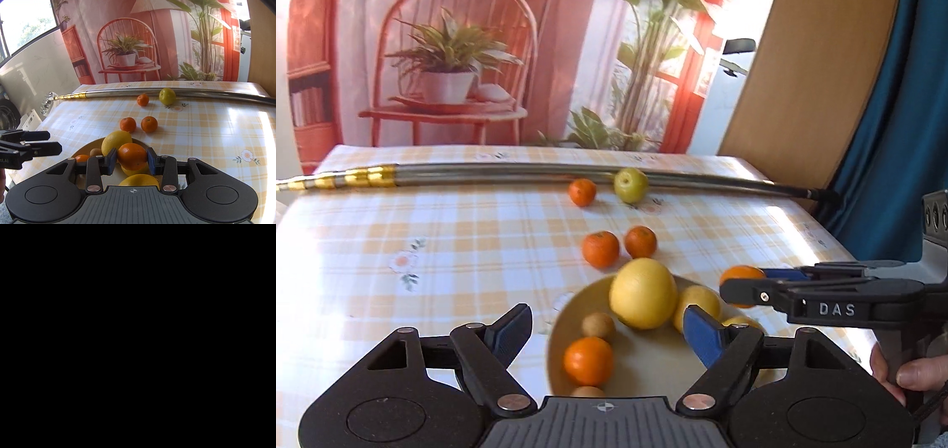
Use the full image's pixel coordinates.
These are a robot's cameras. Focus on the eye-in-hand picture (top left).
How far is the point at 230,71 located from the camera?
53.7cm

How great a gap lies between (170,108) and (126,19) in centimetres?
62.2

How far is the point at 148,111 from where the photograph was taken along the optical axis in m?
0.35

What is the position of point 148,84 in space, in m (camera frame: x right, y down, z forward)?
(0.065, -0.136, 0.481)

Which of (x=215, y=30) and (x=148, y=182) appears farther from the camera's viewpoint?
(x=215, y=30)

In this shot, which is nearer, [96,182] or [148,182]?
[96,182]

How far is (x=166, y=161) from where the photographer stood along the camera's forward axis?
0.09 m

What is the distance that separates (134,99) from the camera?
0.41 m

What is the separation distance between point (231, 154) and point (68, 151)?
1.229 feet

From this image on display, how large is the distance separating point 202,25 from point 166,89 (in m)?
0.50

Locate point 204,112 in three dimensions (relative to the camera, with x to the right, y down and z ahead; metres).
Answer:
(0.188, -0.021, 0.295)

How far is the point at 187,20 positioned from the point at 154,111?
56.1 centimetres

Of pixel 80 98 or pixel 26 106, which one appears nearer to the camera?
pixel 80 98

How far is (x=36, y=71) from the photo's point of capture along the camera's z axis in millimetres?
1009

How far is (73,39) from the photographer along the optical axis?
2.544 ft

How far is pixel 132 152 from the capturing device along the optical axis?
12.5 cm

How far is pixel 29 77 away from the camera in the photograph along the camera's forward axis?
1.00 metres
